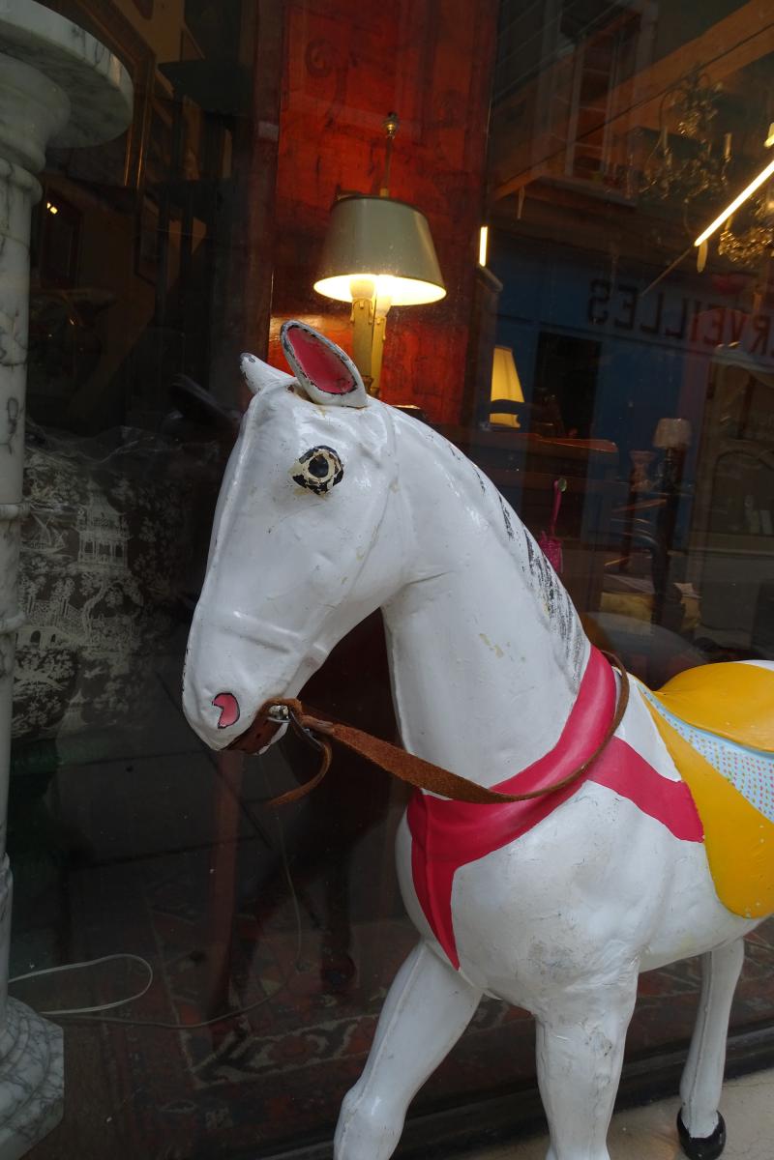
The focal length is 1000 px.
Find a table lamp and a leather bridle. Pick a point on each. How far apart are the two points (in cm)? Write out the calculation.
Table lamp: pixel (377, 265), depth ≈ 134.6 cm
Leather bridle: pixel (396, 753), depth ≈ 74.8 cm
Difference in the image plane ≈ 55.4 cm
Depth difference = 134.6 - 74.8 = 59.8 cm
Straight-line distance = √(difference in the image plane² + depth difference²) = √(55.4² + 59.8²) = 81.5 cm
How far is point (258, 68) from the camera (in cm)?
128.1
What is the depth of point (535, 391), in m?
1.81
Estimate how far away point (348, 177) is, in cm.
155.1
